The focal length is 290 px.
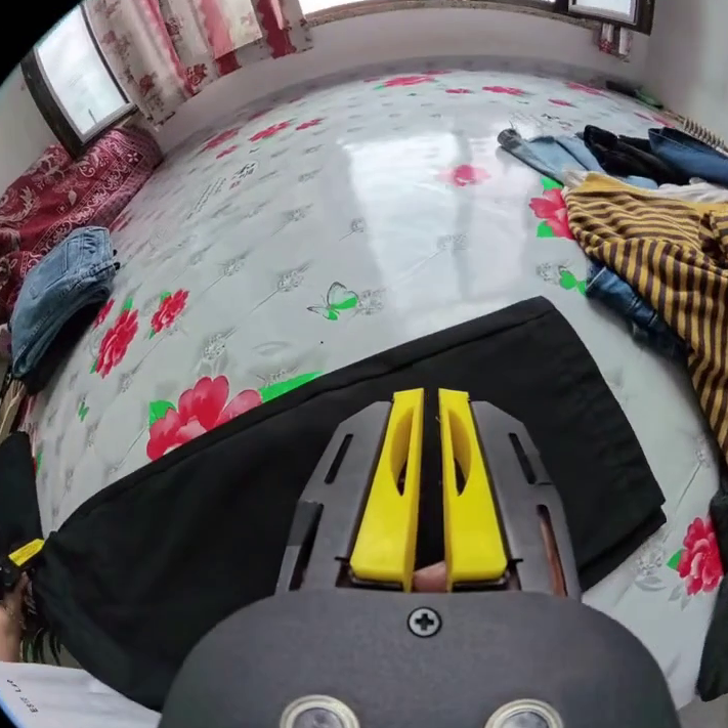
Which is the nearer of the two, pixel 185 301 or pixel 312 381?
pixel 312 381

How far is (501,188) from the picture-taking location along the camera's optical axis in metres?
0.370

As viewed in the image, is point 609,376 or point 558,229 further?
point 558,229

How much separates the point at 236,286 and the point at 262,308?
8.5cm

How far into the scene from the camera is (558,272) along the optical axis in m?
0.275

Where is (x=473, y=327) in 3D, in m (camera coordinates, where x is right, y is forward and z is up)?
(0.103, 0.262, 0.037)

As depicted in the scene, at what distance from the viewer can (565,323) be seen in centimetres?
24.1

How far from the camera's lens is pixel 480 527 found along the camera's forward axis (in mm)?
58

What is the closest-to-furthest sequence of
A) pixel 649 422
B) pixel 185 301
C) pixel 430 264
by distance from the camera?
pixel 649 422, pixel 430 264, pixel 185 301

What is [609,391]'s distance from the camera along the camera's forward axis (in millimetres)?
199

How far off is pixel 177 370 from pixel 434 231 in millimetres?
385

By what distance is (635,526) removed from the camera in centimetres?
14.0

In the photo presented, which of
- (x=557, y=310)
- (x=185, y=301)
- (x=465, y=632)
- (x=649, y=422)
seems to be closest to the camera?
(x=465, y=632)

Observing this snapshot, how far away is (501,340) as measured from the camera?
0.812 feet

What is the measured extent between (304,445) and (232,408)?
0.357 ft

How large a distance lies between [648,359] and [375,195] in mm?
435

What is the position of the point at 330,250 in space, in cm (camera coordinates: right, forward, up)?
(-4.8, 37.7, 15.2)

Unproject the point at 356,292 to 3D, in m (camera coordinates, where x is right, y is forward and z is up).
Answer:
(-0.009, 0.327, 0.081)

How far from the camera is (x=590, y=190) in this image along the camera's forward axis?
293 mm

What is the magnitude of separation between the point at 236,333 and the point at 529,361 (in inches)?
13.21

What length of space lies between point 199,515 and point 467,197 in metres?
0.520

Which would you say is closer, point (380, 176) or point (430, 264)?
point (430, 264)

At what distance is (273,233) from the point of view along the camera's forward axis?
44.0 centimetres
